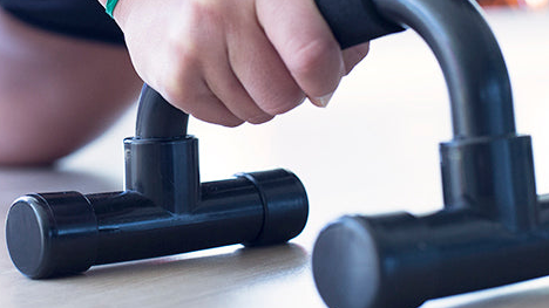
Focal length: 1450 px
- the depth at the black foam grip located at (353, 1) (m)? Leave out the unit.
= 0.669
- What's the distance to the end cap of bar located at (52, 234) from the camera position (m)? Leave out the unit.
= 0.745
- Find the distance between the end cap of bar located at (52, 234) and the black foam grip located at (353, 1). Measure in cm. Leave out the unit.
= 20.6
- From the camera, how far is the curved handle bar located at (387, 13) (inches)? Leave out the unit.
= 26.5
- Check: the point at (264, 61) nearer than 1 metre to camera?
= yes
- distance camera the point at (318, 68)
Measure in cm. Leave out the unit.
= 68.7
